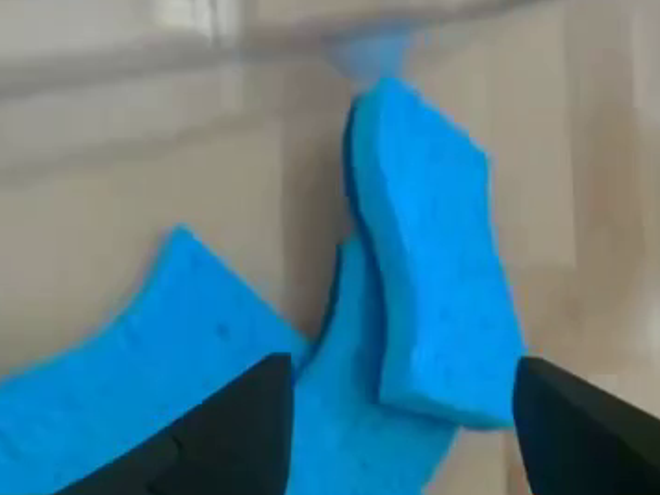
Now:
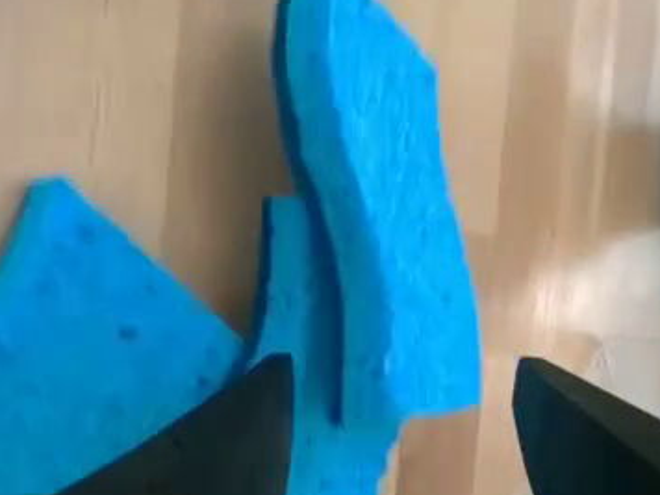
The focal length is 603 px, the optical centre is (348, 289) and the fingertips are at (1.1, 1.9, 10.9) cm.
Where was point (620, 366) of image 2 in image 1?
out of view
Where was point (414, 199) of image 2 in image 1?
[453, 242]
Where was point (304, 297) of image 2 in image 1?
[360, 313]
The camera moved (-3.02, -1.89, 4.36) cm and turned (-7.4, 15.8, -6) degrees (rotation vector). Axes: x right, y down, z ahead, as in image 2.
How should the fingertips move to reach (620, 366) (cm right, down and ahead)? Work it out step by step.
Match in image 1: out of view, so can't triangulate
Depth: about 28.9 cm
Right of the camera = (x - centre x) * depth / focal length = (620 - 348) * 28.9 / 603 = 13.0 cm
Down from the camera = (y - centre y) * depth / focal length = (366 - 289) * 28.9 / 603 = 3.7 cm
From the fingertips = (right, down, depth) - fingertips = (13.0, 3.7, 28.9) - (1.1, 1.9, 10.9) = (11.9, 1.8, 18.0) cm
If I closed now, would that point be between the fingertips? no
